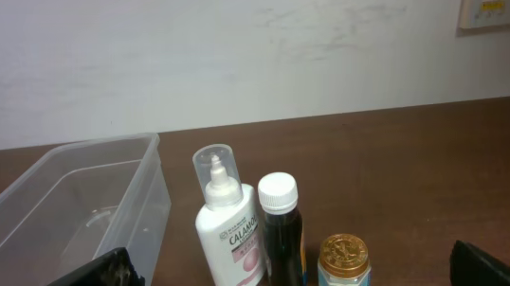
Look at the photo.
- Give the sideways direction in the photo in which the gold-lidded Tiger Balm jar at pixel column 343, row 263 must be moved to align with the gripper.
- Left
- Image question: is the gold-lidded Tiger Balm jar at pixel column 343, row 263 up or down from the white cap at pixel column 278, row 191?
- Down
- After the gripper moves 200 mm in its pointing direction, are the fingertips beyond the point level with the white cap at pixel column 278, row 191? Reply YES or NO.
- YES
